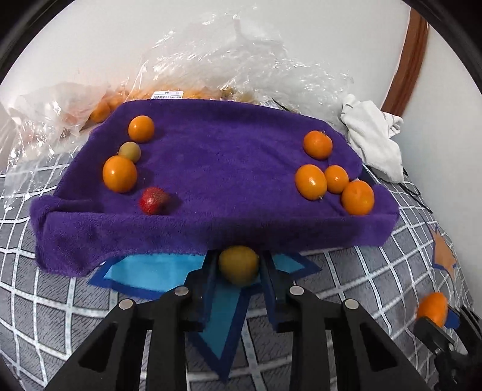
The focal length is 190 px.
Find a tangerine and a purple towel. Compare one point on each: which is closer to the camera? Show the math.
Tangerine: at (310, 181), depth ~ 16.6 cm
Purple towel: at (228, 160), depth ~ 19.6 cm
Depths: 16.6 < 19.6
Closer: tangerine
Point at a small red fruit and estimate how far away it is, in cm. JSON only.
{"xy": [154, 198], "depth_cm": 12.6}
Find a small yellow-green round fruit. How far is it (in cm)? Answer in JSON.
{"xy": [238, 261], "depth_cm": 10.8}
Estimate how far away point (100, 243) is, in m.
0.096
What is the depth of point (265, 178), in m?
0.189
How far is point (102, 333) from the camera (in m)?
0.044
